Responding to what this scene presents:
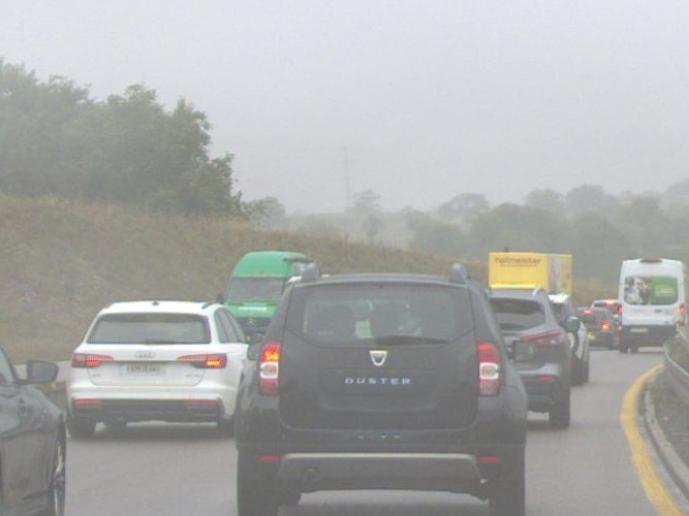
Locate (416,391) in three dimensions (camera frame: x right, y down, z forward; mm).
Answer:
(427, 789, 21037)

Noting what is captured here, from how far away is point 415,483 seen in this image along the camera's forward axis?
69.3 feet

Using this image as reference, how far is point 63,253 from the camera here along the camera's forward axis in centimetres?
1725

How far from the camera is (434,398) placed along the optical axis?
2112 centimetres

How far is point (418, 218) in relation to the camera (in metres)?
21.1

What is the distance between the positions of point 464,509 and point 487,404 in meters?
0.65

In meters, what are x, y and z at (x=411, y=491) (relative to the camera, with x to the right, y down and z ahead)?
(0.41, 1.41, 21.52)

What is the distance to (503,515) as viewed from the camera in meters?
21.1

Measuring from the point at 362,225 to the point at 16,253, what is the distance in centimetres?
415

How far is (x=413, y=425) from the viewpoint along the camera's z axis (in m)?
21.1

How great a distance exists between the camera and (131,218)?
1732cm

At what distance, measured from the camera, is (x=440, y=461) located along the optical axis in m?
21.0

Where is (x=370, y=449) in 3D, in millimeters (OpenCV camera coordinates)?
(156, 1132, 21093)

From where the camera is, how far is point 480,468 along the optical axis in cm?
2100
